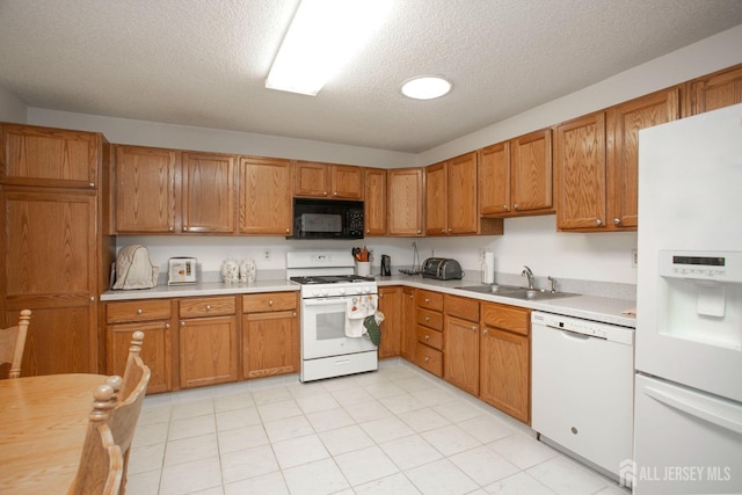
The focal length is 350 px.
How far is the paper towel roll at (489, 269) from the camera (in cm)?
337.9
